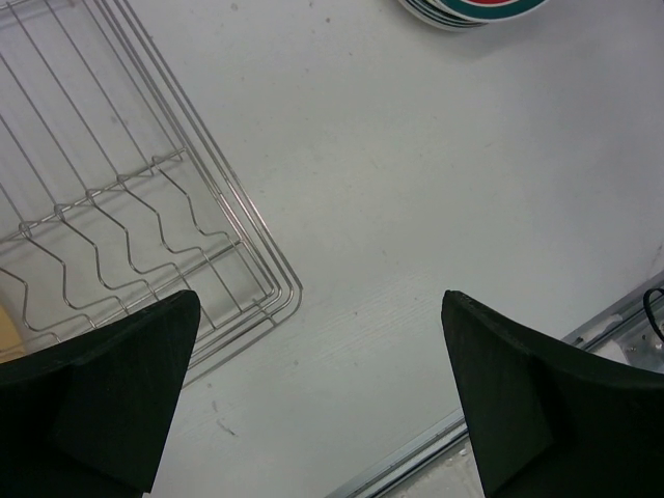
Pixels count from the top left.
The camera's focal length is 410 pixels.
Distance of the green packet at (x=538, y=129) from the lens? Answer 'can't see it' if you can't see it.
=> can't see it
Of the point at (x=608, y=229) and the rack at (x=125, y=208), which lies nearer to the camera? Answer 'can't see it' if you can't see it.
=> the rack at (x=125, y=208)
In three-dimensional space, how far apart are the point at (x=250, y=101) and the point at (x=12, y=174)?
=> approximately 243 millimetres
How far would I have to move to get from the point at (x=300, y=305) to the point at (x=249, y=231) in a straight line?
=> approximately 97 millimetres
